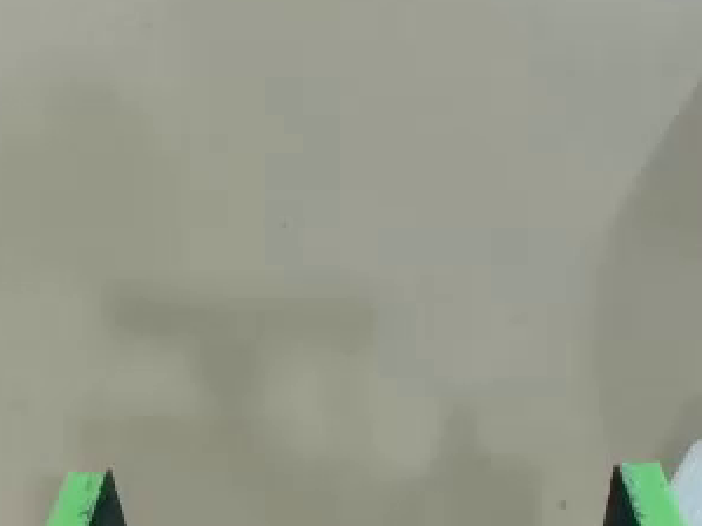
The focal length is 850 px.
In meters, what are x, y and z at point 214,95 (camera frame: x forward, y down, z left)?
(0.266, -0.053, 0.044)

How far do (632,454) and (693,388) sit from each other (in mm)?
33

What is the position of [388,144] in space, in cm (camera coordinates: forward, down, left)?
(27.2, -3.8, -1.2)

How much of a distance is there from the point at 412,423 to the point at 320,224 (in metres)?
0.07

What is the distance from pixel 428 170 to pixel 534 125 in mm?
41

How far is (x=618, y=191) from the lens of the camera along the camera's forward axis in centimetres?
28.2

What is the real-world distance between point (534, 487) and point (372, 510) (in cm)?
5.3

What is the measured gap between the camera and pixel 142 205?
0.26 metres

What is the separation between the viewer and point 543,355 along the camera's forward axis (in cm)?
27.1

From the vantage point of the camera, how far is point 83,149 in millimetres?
258

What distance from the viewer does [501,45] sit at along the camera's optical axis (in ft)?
0.93

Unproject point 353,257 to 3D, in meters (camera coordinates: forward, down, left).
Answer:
(0.266, -0.002, -0.001)

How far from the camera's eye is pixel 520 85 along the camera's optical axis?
0.925ft

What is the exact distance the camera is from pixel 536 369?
0.27 metres

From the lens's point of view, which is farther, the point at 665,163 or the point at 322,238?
the point at 665,163

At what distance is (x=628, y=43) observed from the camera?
291 millimetres

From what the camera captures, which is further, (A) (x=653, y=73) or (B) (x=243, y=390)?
(A) (x=653, y=73)

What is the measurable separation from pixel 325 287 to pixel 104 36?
109 mm

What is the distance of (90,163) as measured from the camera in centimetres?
25.7

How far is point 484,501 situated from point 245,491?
75 mm
